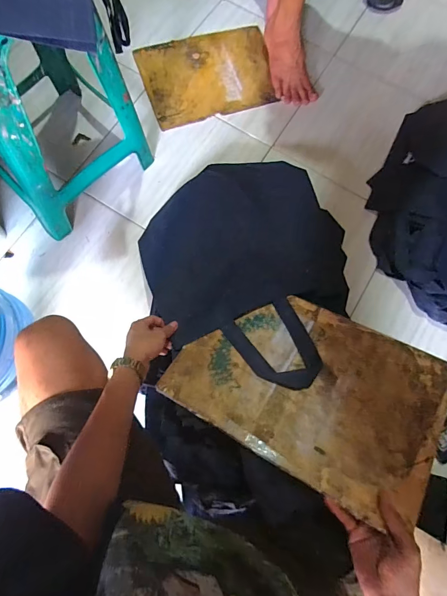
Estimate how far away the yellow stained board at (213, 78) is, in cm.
101.2
